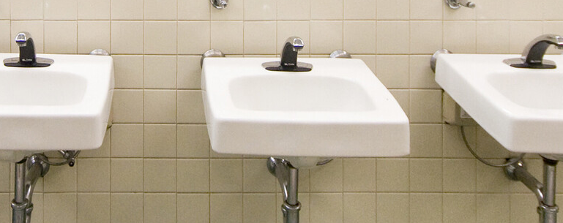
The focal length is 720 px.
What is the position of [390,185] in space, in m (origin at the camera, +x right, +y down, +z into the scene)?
(0.30, 0.21, 2.16)

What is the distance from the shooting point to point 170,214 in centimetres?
208

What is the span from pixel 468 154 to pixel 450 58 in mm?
322

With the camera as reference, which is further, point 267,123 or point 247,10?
point 247,10

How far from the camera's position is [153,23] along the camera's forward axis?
6.43 feet

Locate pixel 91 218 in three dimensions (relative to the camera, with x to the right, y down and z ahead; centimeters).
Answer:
(-55, 31, 205)

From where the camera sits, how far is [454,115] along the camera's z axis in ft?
6.91

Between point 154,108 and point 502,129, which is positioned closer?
point 502,129

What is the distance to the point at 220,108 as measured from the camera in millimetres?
1518

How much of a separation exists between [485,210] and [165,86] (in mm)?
986

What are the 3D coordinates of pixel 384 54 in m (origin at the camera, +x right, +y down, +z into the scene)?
(0.28, -0.16, 2.08)

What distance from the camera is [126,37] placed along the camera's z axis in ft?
6.41

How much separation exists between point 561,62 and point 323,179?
700 mm

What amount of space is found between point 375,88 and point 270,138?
0.39m

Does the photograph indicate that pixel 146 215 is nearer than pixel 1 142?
No

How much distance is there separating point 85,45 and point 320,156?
0.80m

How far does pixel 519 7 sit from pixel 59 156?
1.34 m

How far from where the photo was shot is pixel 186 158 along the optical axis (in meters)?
2.06

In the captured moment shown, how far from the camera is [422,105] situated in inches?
84.1

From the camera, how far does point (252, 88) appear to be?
72.0 inches

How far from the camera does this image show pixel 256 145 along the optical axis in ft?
4.83
